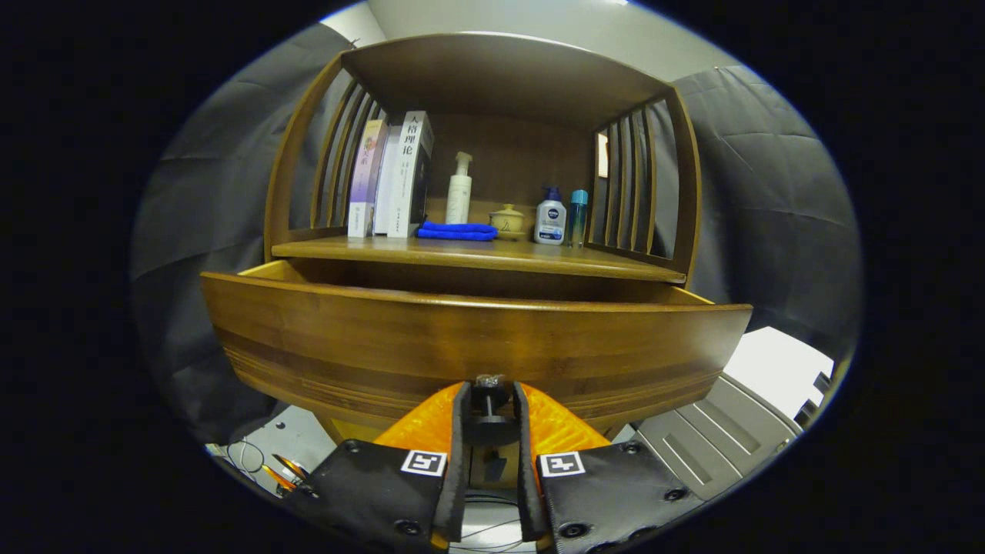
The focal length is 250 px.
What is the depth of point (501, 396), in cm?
13.6
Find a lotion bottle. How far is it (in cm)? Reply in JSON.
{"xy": [459, 185], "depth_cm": 43.3}
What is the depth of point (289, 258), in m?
0.227
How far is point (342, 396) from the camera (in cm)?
14.2
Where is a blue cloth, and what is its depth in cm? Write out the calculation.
Position in the image: (466, 231)
Edges: (418, 229), (496, 233)
Apparent span = √((496 − 418)² + (233 − 229)²) = 78 px
Actual span ≈ 13.2 cm
Distance from the camera = focal length × actual span / apparent span = 250 × 13.2 / 78 = 42.3 cm
